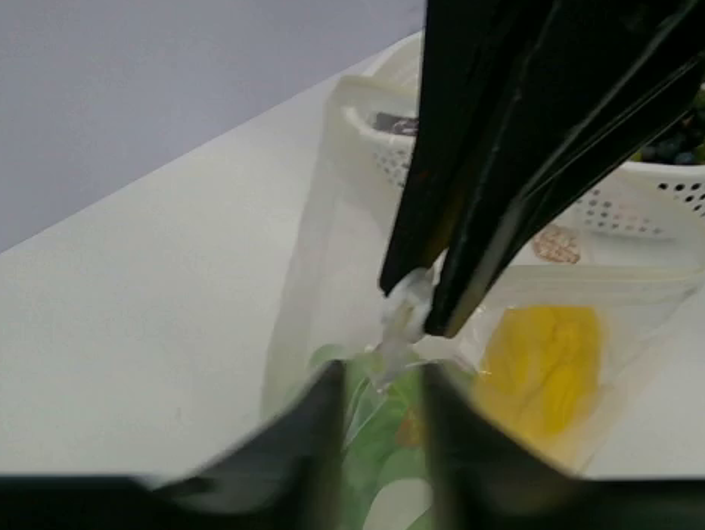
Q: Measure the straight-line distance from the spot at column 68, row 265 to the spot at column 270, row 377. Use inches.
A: 10.2
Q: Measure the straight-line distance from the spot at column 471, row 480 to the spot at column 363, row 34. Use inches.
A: 31.9
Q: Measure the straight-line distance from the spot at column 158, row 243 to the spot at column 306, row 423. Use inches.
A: 20.0
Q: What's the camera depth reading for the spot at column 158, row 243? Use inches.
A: 22.7
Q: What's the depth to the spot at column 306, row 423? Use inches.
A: 4.0
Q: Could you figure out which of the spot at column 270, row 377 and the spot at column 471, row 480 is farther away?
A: spot at column 270, row 377
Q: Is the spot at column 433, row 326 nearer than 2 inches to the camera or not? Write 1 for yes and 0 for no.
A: 0
